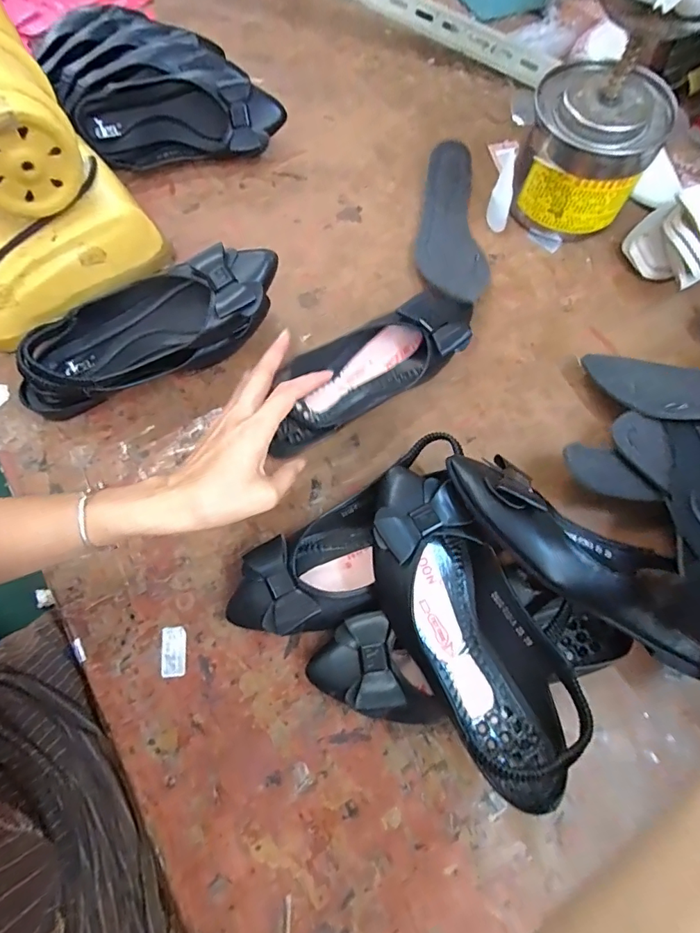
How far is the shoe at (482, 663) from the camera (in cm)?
36.9
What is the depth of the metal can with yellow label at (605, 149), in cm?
49.7
